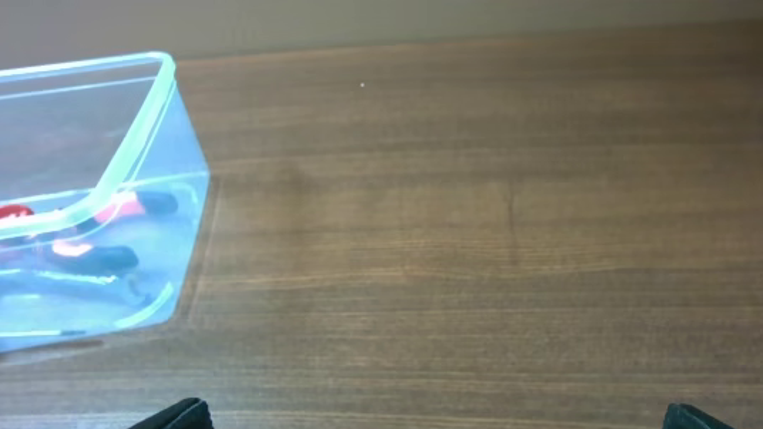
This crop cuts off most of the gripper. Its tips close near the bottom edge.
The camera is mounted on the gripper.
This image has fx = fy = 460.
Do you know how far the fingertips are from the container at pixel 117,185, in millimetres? approx. 220 millimetres
